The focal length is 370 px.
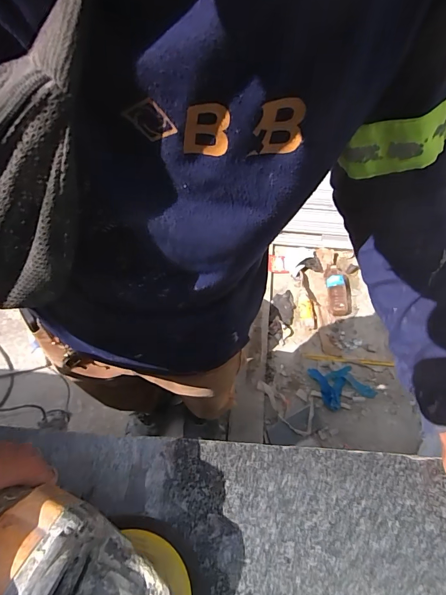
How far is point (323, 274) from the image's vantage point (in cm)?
172.8

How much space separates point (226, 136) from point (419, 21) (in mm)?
107

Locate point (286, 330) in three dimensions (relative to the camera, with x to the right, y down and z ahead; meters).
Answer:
(0.281, 0.149, 1.593)

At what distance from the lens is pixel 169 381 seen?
55.6 cm

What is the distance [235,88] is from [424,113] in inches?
5.94

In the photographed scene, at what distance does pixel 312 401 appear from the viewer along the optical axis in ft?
4.59

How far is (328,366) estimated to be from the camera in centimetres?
148.6

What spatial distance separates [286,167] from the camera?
0.732 feet

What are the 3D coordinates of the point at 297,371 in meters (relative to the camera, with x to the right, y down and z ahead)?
(0.310, 0.310, 1.491)

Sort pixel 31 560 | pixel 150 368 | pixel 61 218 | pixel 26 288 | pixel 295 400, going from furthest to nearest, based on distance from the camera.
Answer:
1. pixel 295 400
2. pixel 150 368
3. pixel 26 288
4. pixel 61 218
5. pixel 31 560

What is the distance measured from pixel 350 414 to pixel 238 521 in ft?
4.21

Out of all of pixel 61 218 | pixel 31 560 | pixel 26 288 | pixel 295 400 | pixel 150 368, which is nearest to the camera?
pixel 31 560

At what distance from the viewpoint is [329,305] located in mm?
1616

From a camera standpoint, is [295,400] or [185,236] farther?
[295,400]

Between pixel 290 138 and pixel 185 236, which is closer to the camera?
pixel 290 138

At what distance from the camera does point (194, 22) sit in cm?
15.8

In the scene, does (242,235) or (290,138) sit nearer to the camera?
(290,138)

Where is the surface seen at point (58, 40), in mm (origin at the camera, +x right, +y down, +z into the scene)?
(-65, -101, 156)

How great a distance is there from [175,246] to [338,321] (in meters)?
1.45

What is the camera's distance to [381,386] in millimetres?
1459

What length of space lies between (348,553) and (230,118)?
0.28m

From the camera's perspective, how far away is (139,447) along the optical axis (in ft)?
0.90

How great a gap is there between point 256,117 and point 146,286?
0.17 m
